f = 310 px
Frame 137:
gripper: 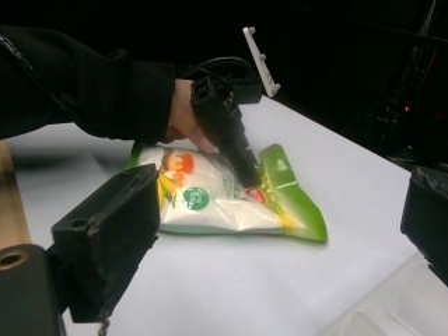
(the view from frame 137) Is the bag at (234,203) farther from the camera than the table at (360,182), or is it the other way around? the table
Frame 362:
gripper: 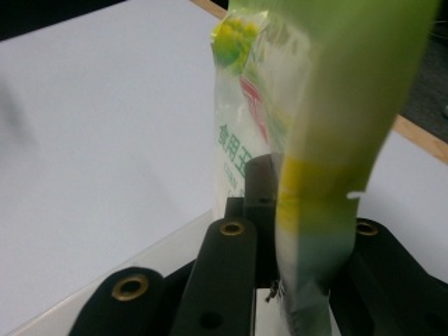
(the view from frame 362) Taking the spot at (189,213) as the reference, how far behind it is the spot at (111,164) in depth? approx. 5.1 cm
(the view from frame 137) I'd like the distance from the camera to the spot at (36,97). approx. 29.7 cm
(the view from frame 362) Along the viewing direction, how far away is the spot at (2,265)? approx. 27.1 cm
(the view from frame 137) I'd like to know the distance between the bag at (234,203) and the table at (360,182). approx. 21.7 cm
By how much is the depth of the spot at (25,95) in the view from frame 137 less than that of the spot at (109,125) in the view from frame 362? 7.7 cm
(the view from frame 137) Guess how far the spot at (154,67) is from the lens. approx. 33.9 cm
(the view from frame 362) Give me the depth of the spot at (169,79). approx. 41.5 cm
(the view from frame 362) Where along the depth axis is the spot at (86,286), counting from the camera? approx. 24.8 cm
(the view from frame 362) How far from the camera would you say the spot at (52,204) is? approx. 30.5 cm
